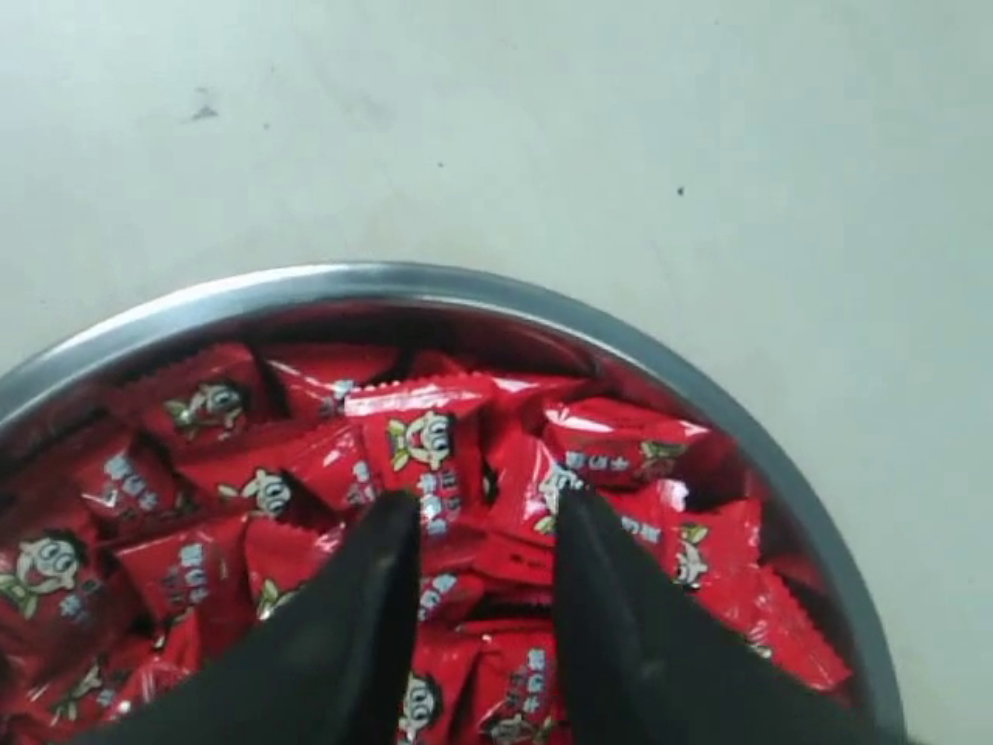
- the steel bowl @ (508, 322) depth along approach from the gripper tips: 0.05 m
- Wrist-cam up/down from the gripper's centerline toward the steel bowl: up
